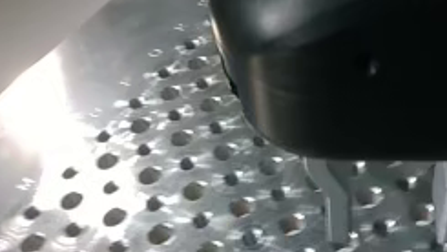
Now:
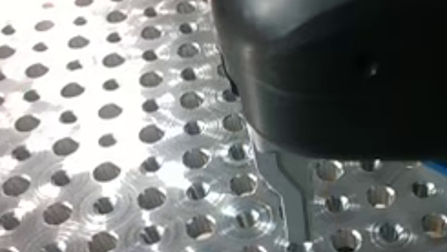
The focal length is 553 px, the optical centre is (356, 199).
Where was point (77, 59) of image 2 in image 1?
[154, 196]
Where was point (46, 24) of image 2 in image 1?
[108, 160]
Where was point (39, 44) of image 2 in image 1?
[107, 185]
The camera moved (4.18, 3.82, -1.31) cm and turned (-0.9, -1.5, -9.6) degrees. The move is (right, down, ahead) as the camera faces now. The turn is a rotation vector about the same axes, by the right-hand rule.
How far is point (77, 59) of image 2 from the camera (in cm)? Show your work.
Same point in image 1: (154, 196)
Lens distortion: small
With the camera's turn undone = (154, 196) rotated by (0.9, 1.5, 9.6) degrees = (174, 155)
Disparity in x = 174 − 77 = 97 px
Pixels from centre = 174 − 356 = -182 px
Depth = (focal length × move right − pixels from centre × move ahead) / disparity = (553 × 4.18 − (-182) × (-1.31)) / 97 = (2311.54 − 238.42) / 97 = 2073.12 / 97 = 21.4 cm
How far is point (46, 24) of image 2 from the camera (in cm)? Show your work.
Same point in image 1: (108, 160)
Lens distortion: small
With the camera's turn undone = (108, 160) rotated by (0.9, 1.5, 9.6) degrees = (135, 113)
Disparity in x = 135 − 46 = 89 px
Pixels from centre = 135 − 356 = -221 px
Depth = (focal length × move right − pixels from centre × move ahead) / disparity = (553 × 4.18 − (-221) × (-1.31)) / 89 = (2311.54 − 289.51) / 89 = 2022.03 / 89 = 22.7 cm
